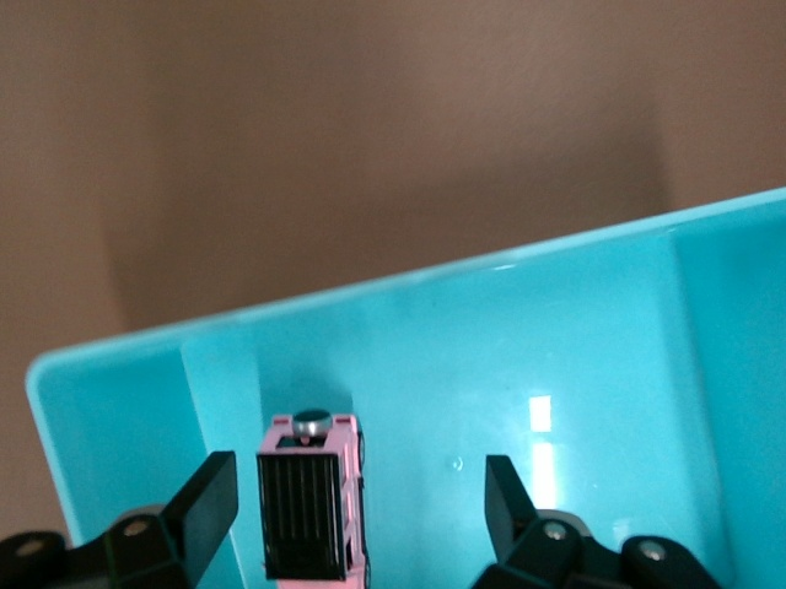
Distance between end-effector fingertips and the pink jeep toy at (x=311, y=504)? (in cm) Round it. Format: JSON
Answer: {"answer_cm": 9}
